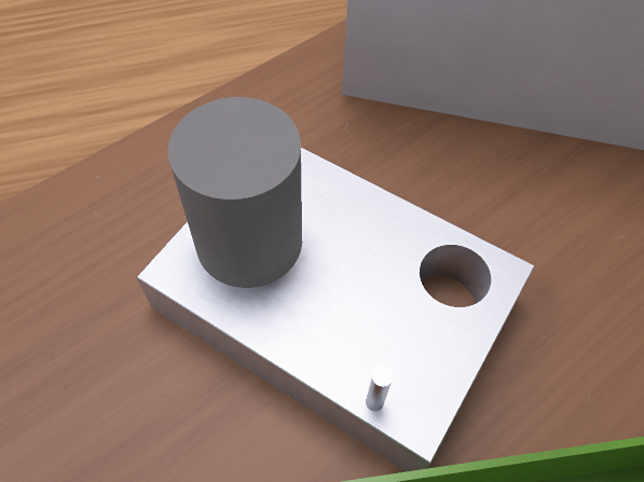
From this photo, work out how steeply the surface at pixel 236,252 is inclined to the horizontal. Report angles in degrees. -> 90°
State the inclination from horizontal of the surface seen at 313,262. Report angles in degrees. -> 0°
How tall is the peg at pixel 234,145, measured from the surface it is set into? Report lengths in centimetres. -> 6.9 cm
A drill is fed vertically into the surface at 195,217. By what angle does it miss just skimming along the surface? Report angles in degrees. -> 1°
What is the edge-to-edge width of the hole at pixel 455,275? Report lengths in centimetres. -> 3.3 cm
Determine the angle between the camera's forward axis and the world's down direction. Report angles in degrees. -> 32°
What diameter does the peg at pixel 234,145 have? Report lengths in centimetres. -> 5.1 cm
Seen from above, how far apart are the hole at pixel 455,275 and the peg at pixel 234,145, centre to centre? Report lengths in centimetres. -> 9.8 cm
